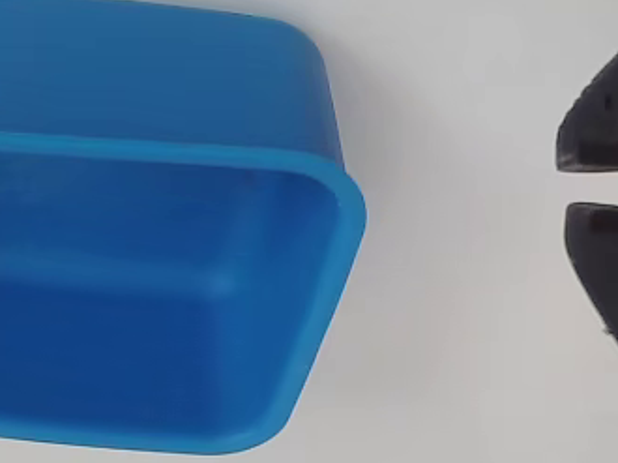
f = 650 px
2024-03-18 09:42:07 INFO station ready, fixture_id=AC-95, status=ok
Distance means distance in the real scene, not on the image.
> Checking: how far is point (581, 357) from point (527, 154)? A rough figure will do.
About 5 in.
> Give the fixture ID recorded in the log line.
AC-95
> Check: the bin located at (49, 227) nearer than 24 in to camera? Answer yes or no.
Yes.
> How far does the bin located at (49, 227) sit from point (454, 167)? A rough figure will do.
About 7 in.
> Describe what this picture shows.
An empty blue plastic bin sits on a plain whitish surface, with two dark gripper fingers reaching in from the right edge.
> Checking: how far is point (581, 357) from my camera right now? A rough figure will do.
About 13 in.
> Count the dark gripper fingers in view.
There are two dark gripper fingers.
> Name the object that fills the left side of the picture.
A blue plastic bin
